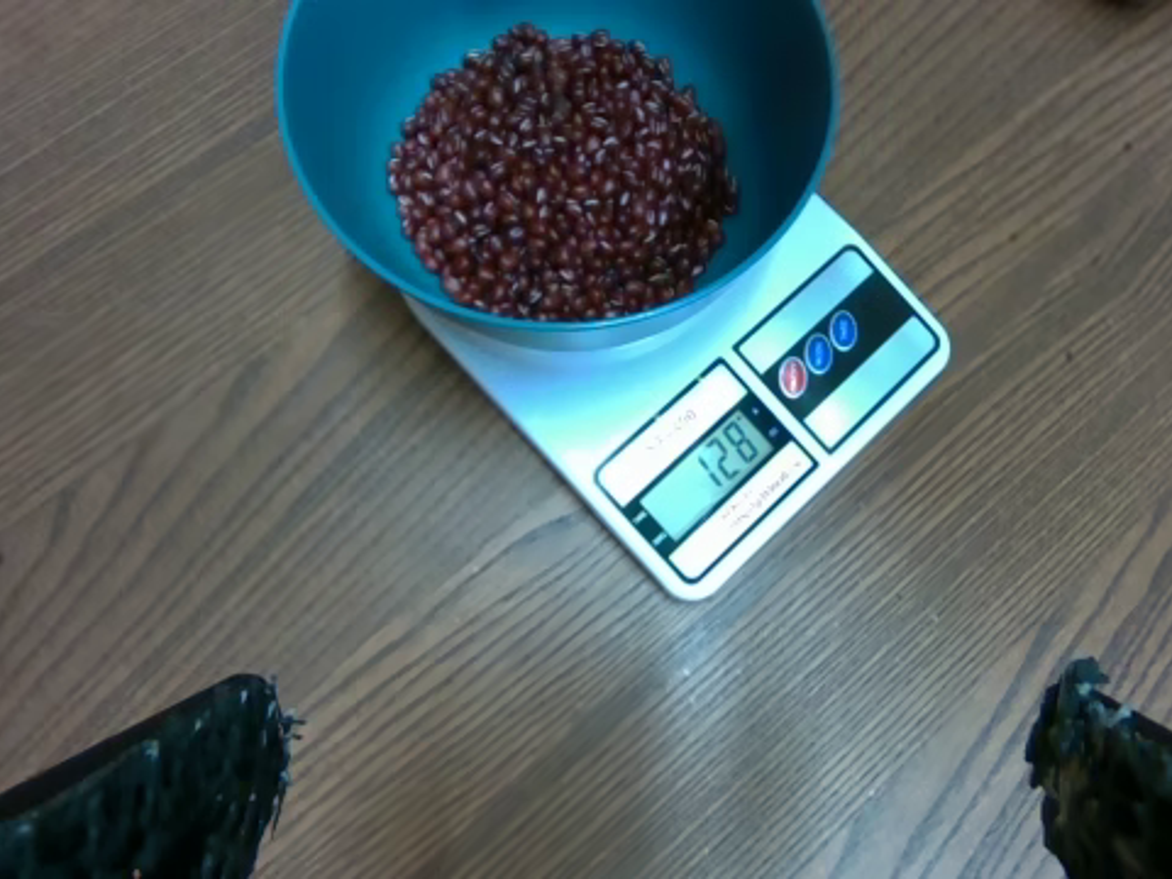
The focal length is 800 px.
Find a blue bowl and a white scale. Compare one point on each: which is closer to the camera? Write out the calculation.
Blue bowl: pixel (367, 47), depth ~ 26.5 cm
White scale: pixel (699, 426), depth ~ 29.7 cm
Comparison: 26.5 < 29.7
Closer to the camera: blue bowl
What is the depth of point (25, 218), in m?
0.319
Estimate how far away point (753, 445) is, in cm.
29.9
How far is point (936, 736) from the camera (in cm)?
29.4
